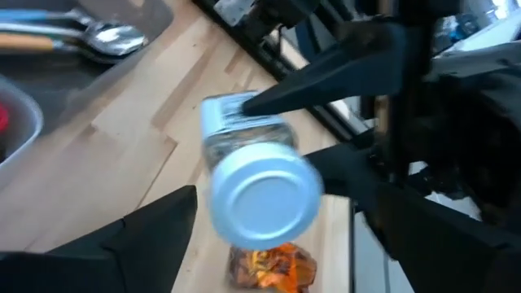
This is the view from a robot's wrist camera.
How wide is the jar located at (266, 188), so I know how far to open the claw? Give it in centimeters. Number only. 4.0
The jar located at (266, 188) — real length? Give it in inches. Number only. 2.4
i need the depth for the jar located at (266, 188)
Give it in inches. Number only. 3.9
